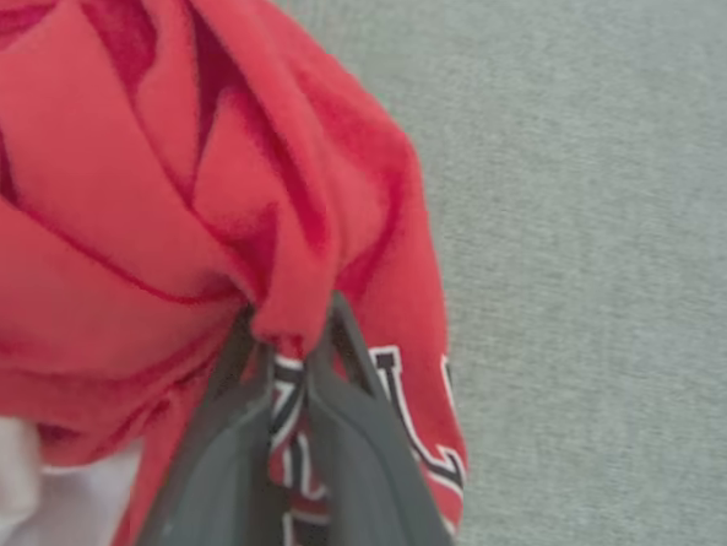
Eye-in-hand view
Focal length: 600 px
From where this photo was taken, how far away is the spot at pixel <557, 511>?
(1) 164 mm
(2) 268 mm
1
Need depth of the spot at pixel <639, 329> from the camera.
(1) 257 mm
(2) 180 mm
2
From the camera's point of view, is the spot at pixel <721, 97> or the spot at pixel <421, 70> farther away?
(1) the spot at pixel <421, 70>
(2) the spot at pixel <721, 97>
2
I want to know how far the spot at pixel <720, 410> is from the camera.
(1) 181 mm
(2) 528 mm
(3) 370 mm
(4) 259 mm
1
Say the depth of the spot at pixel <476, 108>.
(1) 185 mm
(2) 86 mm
1
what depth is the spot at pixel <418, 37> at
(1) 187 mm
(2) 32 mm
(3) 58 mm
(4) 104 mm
1
